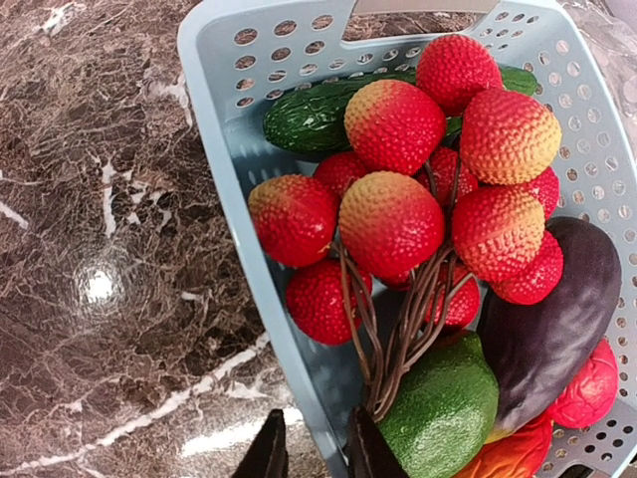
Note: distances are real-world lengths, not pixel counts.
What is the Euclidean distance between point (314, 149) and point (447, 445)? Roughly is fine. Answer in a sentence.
They're about 14 cm apart.
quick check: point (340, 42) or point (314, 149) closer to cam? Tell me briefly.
Point (340, 42).
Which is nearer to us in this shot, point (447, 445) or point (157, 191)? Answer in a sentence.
Point (447, 445) is closest.
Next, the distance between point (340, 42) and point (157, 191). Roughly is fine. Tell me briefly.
Looks like 11 cm.
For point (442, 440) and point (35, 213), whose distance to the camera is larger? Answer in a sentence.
The farther one is point (35, 213).
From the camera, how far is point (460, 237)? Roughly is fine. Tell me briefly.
Close to 11 cm.
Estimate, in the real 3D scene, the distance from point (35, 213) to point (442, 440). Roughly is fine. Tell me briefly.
Roughly 23 cm.
